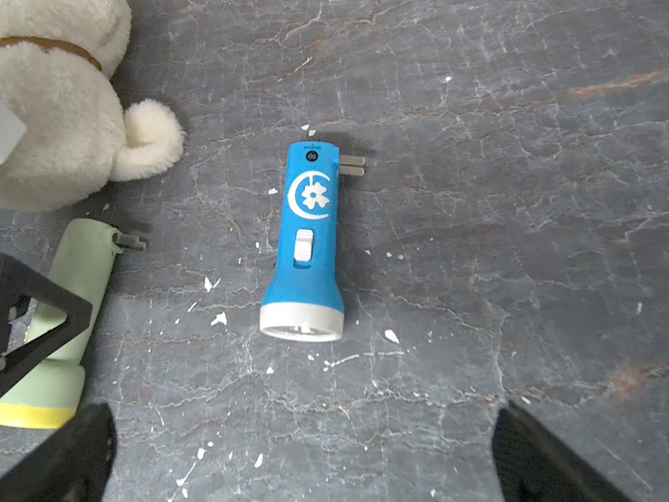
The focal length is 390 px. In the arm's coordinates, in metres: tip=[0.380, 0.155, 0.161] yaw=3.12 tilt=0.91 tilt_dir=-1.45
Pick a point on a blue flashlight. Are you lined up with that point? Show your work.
Blue flashlight: at (305, 235)
Where the gripper would land if it went straight down: (359, 407)
Offset right in the picture ≈ -0.025 m
Offset up in the picture ≈ 0.084 m
Picture right, in the arm's axes = (cos(yaw), sin(yaw)) = (cos(3.12), sin(3.12)) = (-1.000, 0.022)
Picture up, in the arm's axes = (-sin(yaw), cos(yaw)) = (-0.022, -1.000)
Move = offset right × picture right + offset up × picture up = -0.025 × (-1.000, 0.022) + 0.084 × (-0.022, -1.000) = (0.023, -0.085) m
Goal = tip + move = (0.380, 0.155) + (0.023, -0.085) = (0.403, 0.070) m
Length of the move = √(0.023² + (-0.085)²) = 0.088 m
Lined up (within 0.02 m)? 0.088 ≥ 0.02, so no
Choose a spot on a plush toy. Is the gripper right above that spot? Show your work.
Plush toy: at (39, 46)
Where the gripper would land if it went straight down: (359, 407)
Offset right in the picture ≈ -0.207 m
Offset up in the picture ≈ 0.213 m
Picture right, in the arm's axes = (cos(yaw), sin(yaw)) = (cos(3.12), sin(3.12)) = (-1.000, 0.022)
Picture up, in the arm's axes = (-sin(yaw), cos(yaw)) = (-0.022, -1.000)
Move = offset right × picture right + offset up × picture up = -0.207 × (-1.000, 0.022) + 0.213 × (-0.022, -1.000) = (0.202, -0.218) m
Goal = tip + move = (0.380, 0.155) + (0.202, -0.218) = (0.582, -0.063) m
Length of the move = √(0.202² + (-0.218)²) = 0.297 m
Lined up (within 0.02 m)? 0.297 ≥ 0.02, so no
